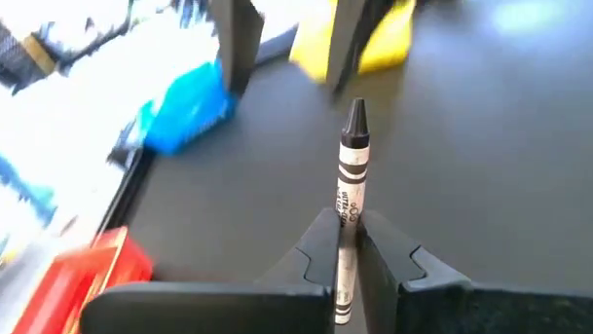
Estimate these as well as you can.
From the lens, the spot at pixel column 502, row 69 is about 32 cm away.
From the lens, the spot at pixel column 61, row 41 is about 184 cm away.
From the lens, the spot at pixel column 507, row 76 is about 31 cm away.
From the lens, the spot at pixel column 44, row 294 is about 33 cm away.
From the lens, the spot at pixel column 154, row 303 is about 4 cm away.
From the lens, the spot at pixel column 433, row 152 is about 29 cm away.
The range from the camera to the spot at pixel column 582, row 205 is 21 cm.
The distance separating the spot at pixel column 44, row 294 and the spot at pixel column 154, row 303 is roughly 41 cm.
